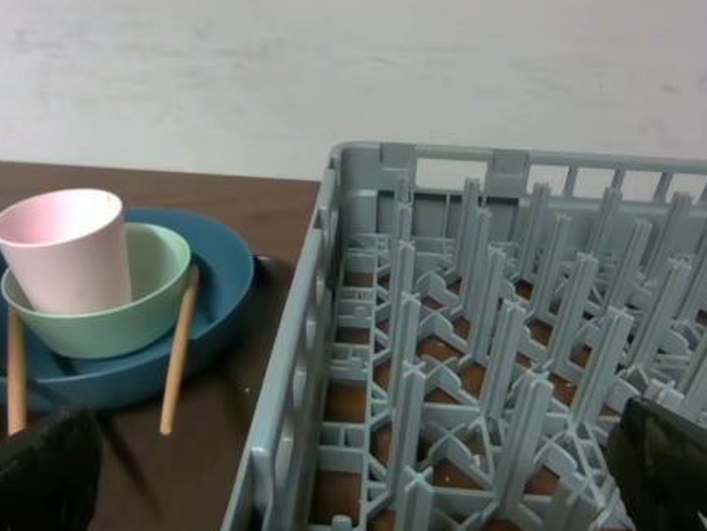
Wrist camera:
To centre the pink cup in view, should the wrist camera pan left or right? left
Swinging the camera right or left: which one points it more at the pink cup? left
